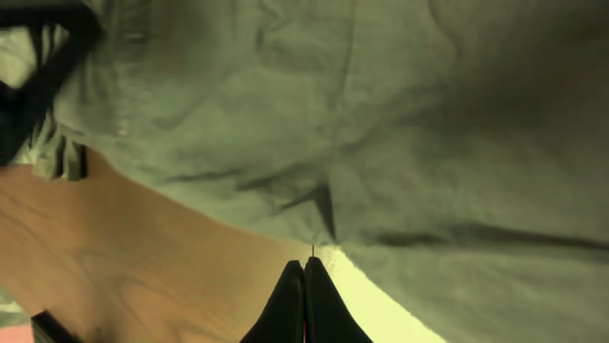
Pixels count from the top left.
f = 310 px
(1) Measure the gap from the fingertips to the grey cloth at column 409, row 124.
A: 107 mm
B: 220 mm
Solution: A: 107 mm
